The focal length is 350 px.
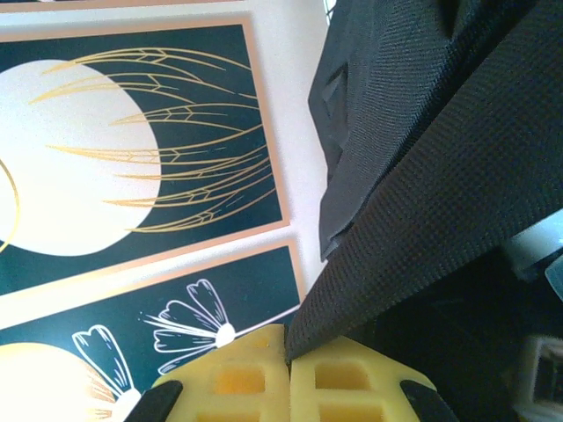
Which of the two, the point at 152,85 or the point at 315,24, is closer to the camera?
the point at 152,85

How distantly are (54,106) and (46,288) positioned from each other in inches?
9.52

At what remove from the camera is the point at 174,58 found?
0.495 metres

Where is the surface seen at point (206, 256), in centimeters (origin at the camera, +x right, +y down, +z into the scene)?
(-11.5, 6.4, 53.3)

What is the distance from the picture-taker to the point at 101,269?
19.03 inches

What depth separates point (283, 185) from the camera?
1.846 ft

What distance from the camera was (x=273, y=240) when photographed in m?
0.566

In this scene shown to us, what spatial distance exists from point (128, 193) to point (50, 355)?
0.244 m

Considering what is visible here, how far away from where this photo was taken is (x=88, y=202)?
472mm

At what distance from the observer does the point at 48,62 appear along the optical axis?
445mm

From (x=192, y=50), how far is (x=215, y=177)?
0.186 metres

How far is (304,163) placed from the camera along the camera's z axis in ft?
1.869

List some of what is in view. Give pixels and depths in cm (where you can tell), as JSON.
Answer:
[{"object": "painted wall panel", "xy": [132, 158], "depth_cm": 48.7}, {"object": "backpack", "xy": [422, 132]}]

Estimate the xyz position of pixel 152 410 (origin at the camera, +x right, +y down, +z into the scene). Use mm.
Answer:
(-20, 31, 55)

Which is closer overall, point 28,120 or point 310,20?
point 28,120

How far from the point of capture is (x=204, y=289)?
535 millimetres

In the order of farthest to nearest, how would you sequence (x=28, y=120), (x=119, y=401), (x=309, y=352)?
(x=119, y=401) > (x=28, y=120) > (x=309, y=352)

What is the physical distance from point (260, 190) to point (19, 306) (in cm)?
36.4
